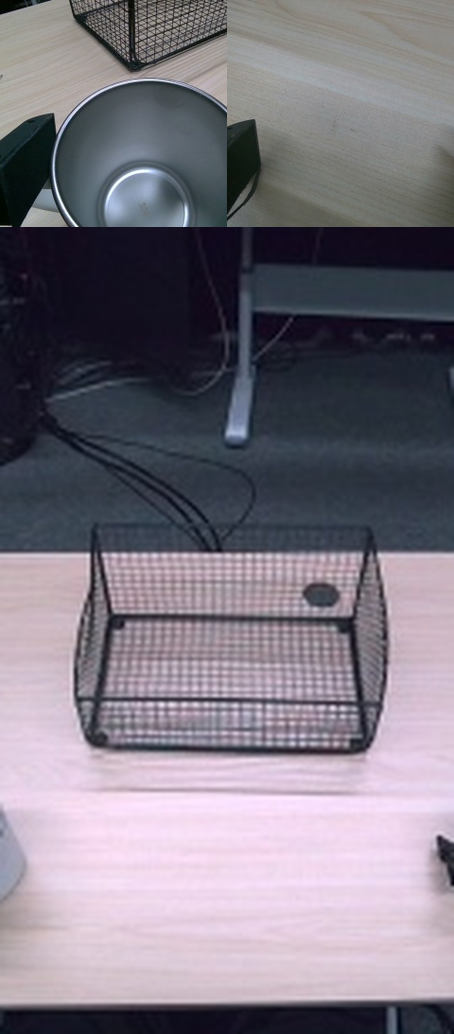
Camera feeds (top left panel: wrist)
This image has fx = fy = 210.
1. Which of these is closer to the viewer: the cup near column 146, row 131 or pixel column 117, row 65?
the cup near column 146, row 131
2. What depth does the camera see pixel column 15, row 85 at?
~286 mm
3. Work out whether pixel column 4, row 209 or pixel column 151, row 204 is the more distant one.
pixel column 151, row 204
4. Work out how far pixel column 146, row 124 is from the camera's viewpoint.
~108 mm
5. What is the distance between the cup near column 146, row 131 and pixel column 15, row 85, measured point to point?
~234 mm
6. Distance of pixel column 28, row 78 from the lens?
~292 mm
7. What's the 3D distance pixel column 167, row 35 to pixel column 151, row 204?
~293 mm
